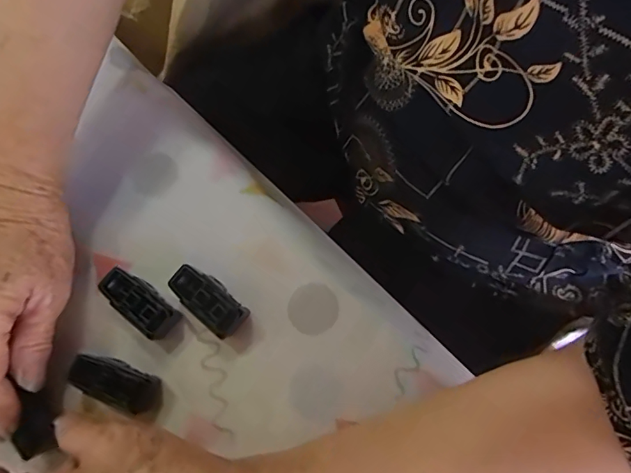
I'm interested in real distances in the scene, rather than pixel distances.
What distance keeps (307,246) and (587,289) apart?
21.9cm

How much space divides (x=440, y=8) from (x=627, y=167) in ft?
0.384

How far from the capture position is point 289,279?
31.1 centimetres

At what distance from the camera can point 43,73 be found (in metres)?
0.270

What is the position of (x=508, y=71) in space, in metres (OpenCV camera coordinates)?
(0.091, -0.078, 0.223)

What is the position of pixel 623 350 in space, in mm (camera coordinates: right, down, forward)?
(139, 52, 213)

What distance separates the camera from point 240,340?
30.6 centimetres

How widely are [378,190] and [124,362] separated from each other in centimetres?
22.0

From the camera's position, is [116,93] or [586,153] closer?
[586,153]

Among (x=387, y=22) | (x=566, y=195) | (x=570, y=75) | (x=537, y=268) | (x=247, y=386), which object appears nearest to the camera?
(x=570, y=75)

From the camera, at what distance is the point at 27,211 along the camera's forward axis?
0.900 ft

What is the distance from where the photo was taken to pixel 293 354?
29.9 centimetres

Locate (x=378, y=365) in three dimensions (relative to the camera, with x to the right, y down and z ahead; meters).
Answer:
(0.039, 0.080, 0.290)

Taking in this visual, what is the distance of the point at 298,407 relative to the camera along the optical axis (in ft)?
0.943

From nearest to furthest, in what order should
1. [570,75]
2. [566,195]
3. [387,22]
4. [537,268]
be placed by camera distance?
[570,75] → [566,195] → [387,22] → [537,268]

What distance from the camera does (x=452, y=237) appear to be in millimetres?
356

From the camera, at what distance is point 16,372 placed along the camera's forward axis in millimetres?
272

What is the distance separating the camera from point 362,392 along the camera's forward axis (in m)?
0.285

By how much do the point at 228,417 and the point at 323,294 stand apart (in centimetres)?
9.5

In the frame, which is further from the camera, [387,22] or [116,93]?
[116,93]

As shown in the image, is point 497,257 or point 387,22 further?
point 497,257

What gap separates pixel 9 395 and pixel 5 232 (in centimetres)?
9.2

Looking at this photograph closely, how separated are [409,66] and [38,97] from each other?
21.1 cm
